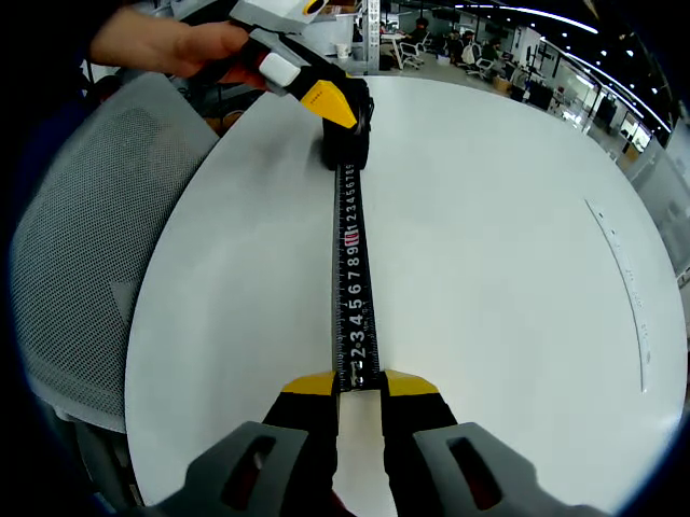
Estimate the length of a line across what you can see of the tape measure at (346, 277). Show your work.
Actual span ~ 2.2 cm
Opposite edges: (333, 279), (368, 275)
Apparent span = sqrt((368 - 333)**2 + (279 - 275)**2) = 35 px
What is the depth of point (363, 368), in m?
0.114
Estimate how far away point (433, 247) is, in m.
0.172
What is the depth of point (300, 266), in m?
0.166
